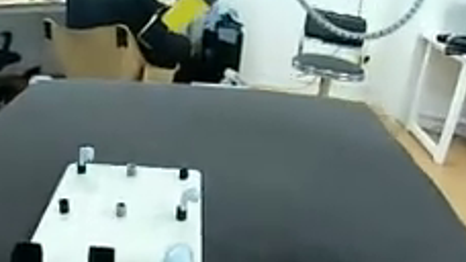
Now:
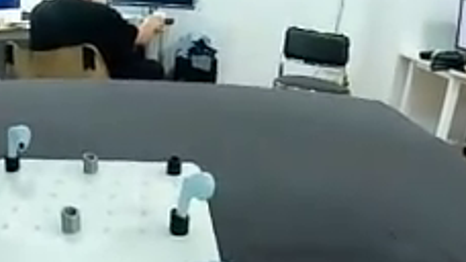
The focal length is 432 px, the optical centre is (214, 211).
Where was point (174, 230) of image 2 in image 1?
[178, 218]
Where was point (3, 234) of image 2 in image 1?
[81, 216]
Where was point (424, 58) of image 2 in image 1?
[440, 41]
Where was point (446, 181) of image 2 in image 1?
[381, 183]
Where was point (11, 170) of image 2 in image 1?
[81, 173]
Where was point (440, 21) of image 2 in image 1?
[459, 5]
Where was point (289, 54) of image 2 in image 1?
[308, 33]
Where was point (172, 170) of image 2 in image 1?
[182, 176]
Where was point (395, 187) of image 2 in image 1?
[335, 188]
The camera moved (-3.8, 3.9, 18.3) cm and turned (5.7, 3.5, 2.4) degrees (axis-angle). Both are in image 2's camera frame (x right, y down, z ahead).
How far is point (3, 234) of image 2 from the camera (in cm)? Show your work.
In image 1: (81, 216)
Lens distortion: too large to triangulate
Estimated depth ≈ 22.2 cm
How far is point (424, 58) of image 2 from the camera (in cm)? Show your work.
In image 1: (440, 41)
Lens distortion: too large to triangulate
Estimated depth ≈ 226.2 cm
